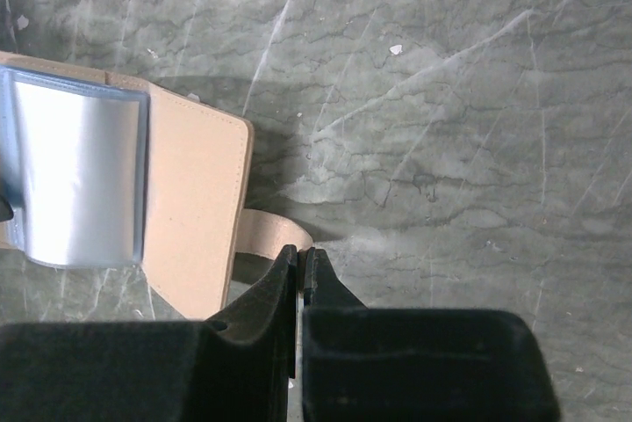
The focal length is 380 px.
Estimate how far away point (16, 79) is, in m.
0.167
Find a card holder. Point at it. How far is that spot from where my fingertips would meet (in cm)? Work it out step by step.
Where the fingertips would meet: pixel (307, 257), depth: about 14.9 cm
Card holder: pixel (70, 122), depth: about 17.1 cm
Forward = object depth - fingertip depth = 17.1 - 14.9 = 2.2 cm
Right of the fingertips: about -10.8 cm
Down from the fingertips: about -5.8 cm
Total distance = sqrt(forward^2 + right^2 + down^2) = sqrt(2.2^2 + (-10.8)^2 + (-5.8)^2) = 12.5 cm
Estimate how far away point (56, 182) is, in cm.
18.1
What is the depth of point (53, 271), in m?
0.258
